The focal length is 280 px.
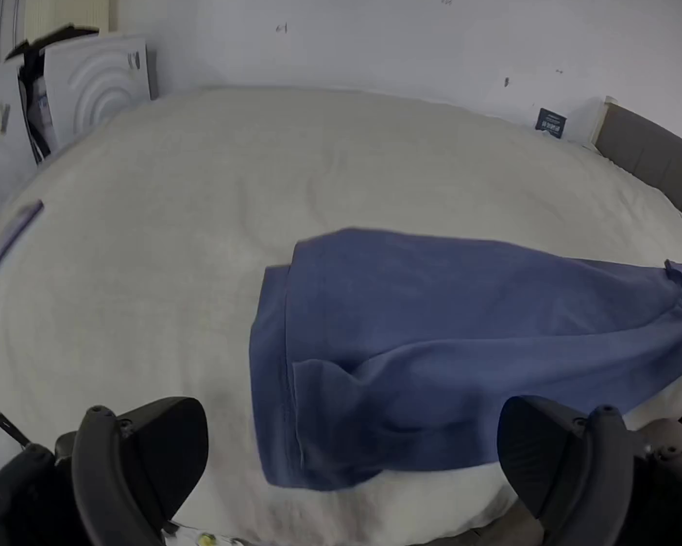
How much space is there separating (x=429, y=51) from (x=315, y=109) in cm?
73.8

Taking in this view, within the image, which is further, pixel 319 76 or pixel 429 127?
pixel 319 76

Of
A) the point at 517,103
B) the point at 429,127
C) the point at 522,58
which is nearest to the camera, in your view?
the point at 429,127

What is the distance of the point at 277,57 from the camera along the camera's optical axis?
2.981 ft

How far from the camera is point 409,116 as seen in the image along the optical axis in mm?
596

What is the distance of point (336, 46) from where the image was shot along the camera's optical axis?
872 mm

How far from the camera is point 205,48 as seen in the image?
0.86 metres

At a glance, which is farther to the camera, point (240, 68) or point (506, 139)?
point (240, 68)

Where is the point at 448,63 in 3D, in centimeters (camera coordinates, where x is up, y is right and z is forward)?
(87.4, 43.7, 87.3)

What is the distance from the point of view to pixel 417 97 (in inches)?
39.17

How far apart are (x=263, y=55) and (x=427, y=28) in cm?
68.9

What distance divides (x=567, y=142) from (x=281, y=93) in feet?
4.04

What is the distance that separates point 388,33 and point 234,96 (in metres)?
0.67

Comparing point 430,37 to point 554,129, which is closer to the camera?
point 430,37

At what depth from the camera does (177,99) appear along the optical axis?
0.72 meters

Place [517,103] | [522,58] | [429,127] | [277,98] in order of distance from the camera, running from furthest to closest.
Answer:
[517,103] → [522,58] → [277,98] → [429,127]

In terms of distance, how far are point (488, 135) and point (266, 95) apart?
637 mm

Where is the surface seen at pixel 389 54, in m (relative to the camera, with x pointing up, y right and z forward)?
(0.890, 0.186, 0.880)

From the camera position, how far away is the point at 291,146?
370mm

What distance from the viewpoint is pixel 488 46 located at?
30.79 inches

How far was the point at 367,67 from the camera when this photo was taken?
92.5 cm

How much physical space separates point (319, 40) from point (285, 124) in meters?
0.78

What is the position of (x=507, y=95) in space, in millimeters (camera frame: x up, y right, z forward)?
(800, 741, 920)
